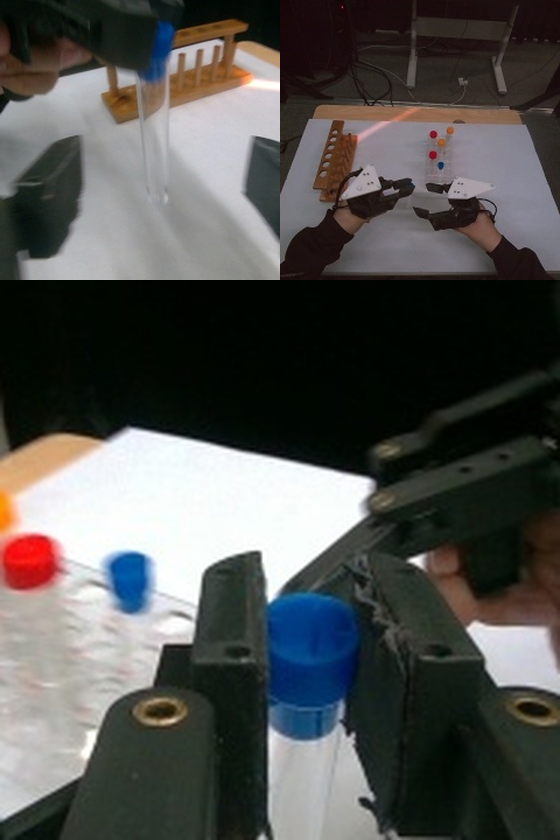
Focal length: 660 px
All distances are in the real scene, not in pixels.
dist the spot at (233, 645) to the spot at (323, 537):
411 mm
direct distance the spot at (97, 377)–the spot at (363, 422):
712 mm
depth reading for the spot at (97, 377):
1457 mm
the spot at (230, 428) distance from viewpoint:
1226 mm
